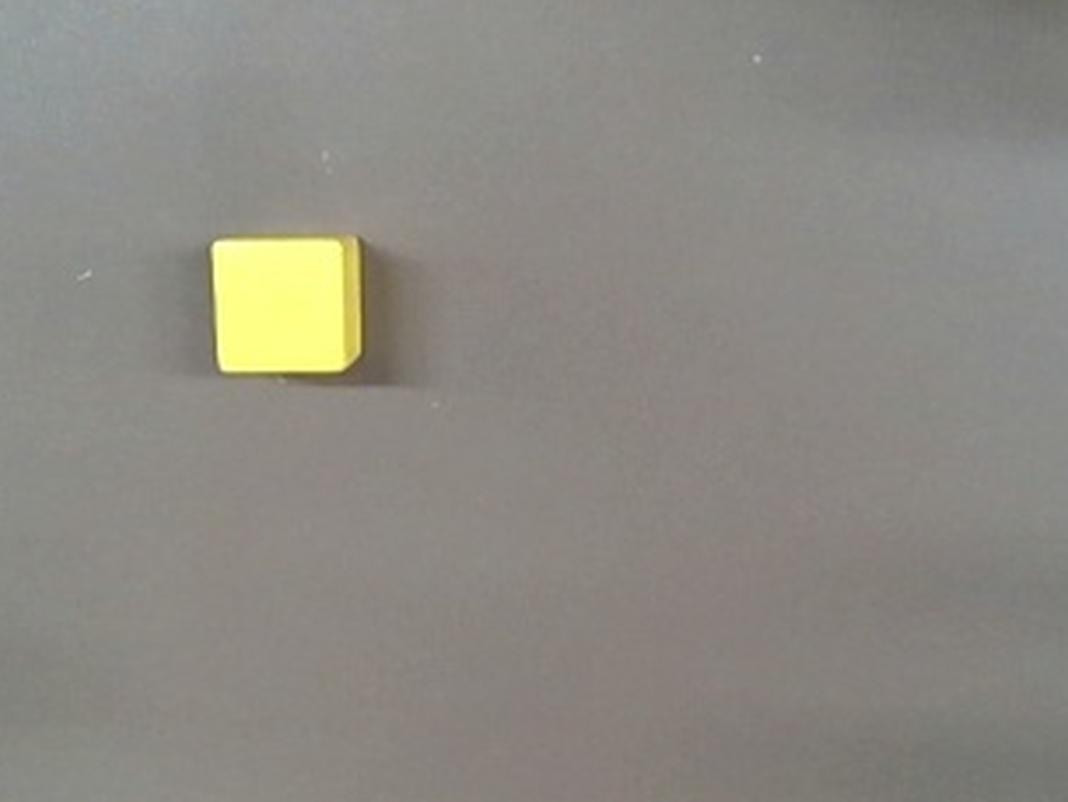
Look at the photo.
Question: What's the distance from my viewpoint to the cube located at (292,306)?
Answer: 51 centimeters

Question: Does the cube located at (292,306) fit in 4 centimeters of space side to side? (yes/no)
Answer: no

